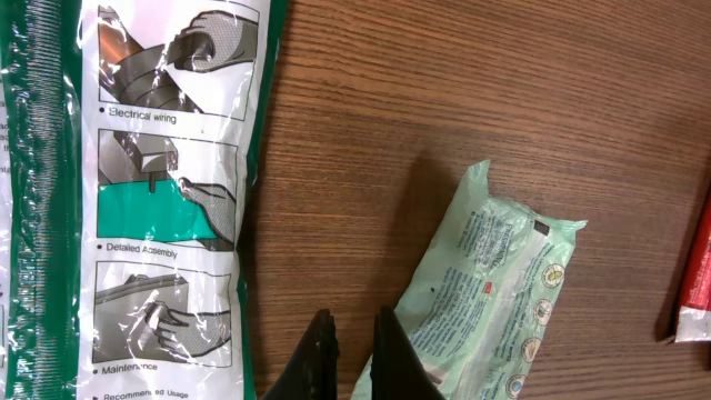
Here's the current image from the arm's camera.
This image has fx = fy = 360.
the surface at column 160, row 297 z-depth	13.3 centimeters
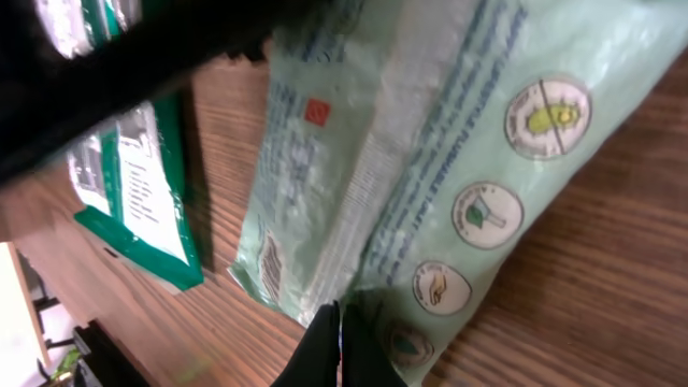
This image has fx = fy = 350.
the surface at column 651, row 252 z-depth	6.9 centimeters
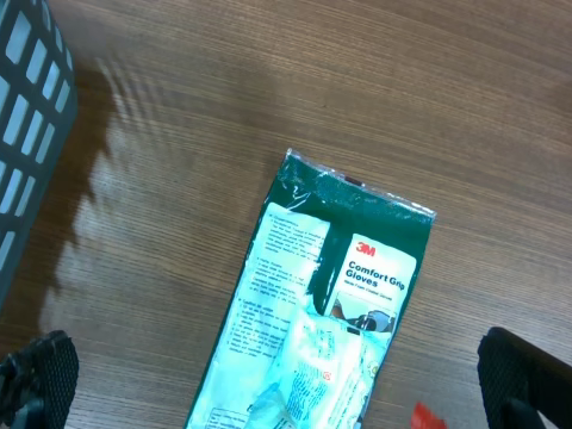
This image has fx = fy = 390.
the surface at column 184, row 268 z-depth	29.8 centimeters
